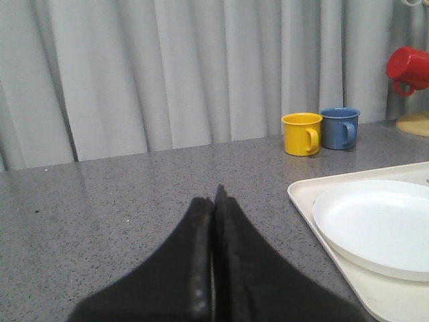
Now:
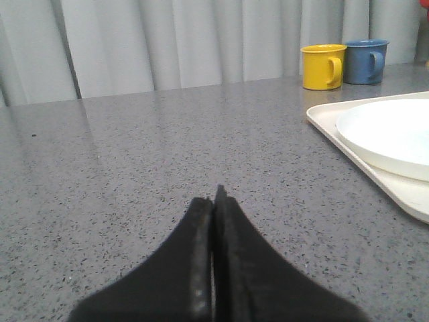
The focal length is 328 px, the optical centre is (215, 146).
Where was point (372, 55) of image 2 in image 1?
[345, 126]
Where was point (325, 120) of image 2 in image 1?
[304, 197]
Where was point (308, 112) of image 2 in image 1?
[288, 189]
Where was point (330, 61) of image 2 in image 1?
[308, 132]
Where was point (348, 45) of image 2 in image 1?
[323, 116]
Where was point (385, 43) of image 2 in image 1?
[356, 115]
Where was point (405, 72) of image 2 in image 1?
[376, 134]
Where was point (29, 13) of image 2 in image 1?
[31, 87]
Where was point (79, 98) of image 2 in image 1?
[76, 161]
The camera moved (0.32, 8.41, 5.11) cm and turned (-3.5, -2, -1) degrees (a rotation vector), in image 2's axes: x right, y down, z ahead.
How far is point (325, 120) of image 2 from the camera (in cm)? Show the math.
Match in image 1: (304, 197)
Lens distortion: small
Corrected for the turn = (304, 197) rotated by (3.5, 2, 1) degrees = (315, 179)
Parallax in y = 179 − 120 = 59 px
Pixels from centre = 179 − 146 = 33 px
Depth = (focal length × move down − pixels from centre × move ahead) / parallax = (328 × 8.41 − 33 × 5.11) / 59 = (2758.48 − 168.63) / 59 = 2589.85 / 59 = 43.9 cm
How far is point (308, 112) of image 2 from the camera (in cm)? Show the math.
Match in image 1: (288, 189)
Lens distortion: small
Corrected for the turn = (288, 189) rotated by (3.5, 2, 1) degrees = (299, 170)
Parallax in y = 170 − 112 = 58 px
Pixels from centre = 170 − 146 = 24 px
Depth = (focal length × move down − pixels from centre × move ahead) / parallax = (328 × 8.41 − 24 × 5.11) / 58 = (2758.48 − 122.64) / 58 = 2635.84 / 58 = 45.4 cm
